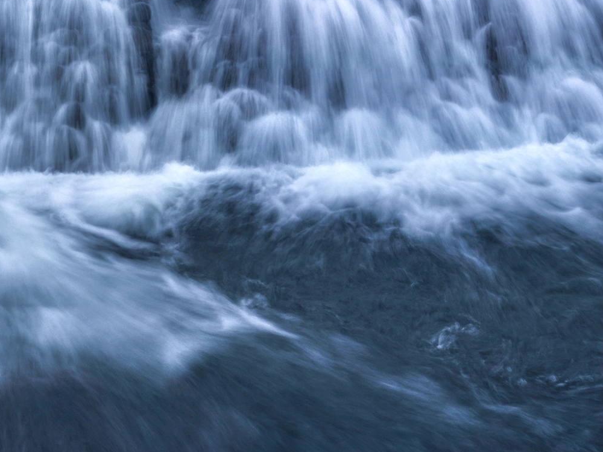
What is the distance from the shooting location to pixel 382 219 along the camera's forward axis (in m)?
5.41

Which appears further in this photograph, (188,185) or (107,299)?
(188,185)

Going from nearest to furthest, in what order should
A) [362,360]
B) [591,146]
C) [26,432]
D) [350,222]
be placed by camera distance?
[26,432], [362,360], [350,222], [591,146]

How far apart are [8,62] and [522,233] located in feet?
15.6

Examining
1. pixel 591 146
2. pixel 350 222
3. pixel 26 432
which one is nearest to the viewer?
pixel 26 432

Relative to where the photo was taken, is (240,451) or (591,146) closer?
(240,451)

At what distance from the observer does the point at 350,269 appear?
476cm

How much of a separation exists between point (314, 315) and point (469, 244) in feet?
4.59

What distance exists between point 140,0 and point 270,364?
186 inches

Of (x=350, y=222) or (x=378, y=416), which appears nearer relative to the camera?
(x=378, y=416)

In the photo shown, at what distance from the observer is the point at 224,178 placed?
603cm

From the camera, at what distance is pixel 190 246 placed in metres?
4.98

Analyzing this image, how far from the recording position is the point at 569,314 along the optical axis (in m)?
4.33

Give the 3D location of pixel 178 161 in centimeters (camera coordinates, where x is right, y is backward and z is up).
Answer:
(-111, -631, 57)

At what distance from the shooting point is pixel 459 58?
7457 millimetres

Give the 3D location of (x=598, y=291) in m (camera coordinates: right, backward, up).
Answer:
(1.76, -4.57, -0.39)

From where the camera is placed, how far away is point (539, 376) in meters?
3.77

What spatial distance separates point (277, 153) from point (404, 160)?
3.75 ft

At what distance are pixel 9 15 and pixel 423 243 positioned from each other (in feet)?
14.9

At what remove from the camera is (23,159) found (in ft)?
20.0

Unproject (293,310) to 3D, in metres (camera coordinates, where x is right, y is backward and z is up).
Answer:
(-0.05, -4.34, -0.51)

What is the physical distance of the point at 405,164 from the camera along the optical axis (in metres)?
6.49

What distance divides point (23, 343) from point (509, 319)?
8.98 feet
